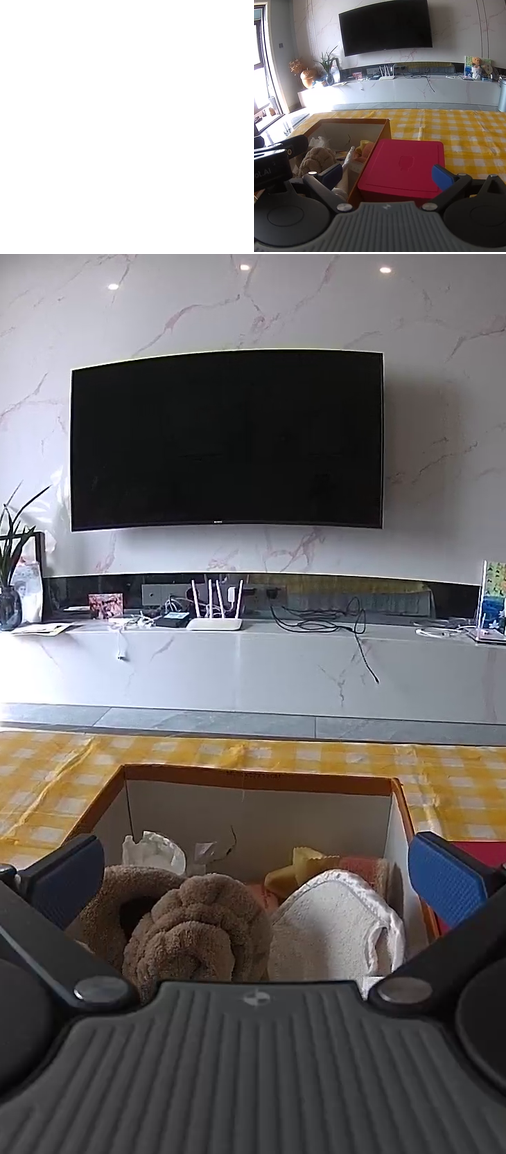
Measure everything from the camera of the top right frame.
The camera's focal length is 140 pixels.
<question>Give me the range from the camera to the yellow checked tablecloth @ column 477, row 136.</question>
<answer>Around 39.9 centimeters</answer>
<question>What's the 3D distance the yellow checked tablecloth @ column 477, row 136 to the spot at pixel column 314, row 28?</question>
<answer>Around 260.4 centimeters</answer>
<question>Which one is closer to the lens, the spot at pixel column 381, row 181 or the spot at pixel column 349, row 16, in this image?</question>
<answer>The spot at pixel column 381, row 181</answer>
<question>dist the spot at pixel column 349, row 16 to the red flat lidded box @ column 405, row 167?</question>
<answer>Around 208.1 centimeters</answer>
